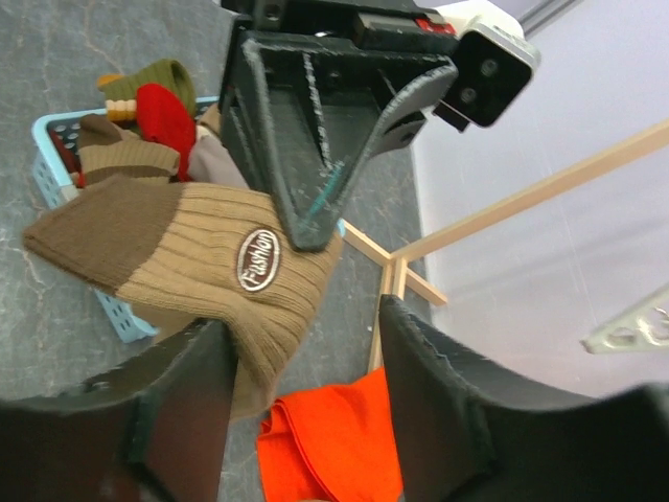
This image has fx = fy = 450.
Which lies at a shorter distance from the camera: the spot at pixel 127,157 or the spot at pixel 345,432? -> spot at pixel 127,157
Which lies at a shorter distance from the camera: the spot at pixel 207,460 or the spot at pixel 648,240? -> spot at pixel 207,460
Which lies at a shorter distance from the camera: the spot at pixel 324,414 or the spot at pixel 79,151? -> spot at pixel 79,151
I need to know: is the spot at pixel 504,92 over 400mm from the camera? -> No
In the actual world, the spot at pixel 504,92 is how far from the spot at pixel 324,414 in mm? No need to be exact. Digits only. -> 407
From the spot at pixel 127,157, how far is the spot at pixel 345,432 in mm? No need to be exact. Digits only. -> 376
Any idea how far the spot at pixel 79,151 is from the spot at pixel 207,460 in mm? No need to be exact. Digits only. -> 356
